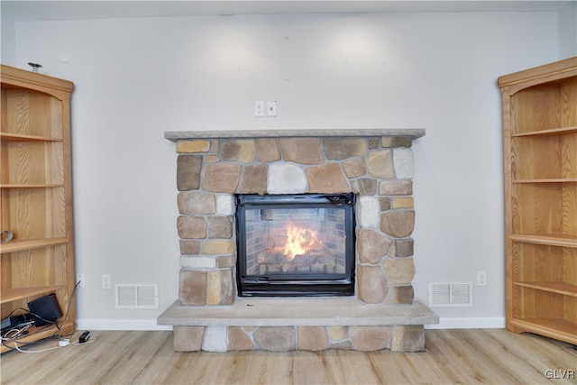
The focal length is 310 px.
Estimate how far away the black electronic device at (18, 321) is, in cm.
218.0
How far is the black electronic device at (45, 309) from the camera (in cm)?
221.3
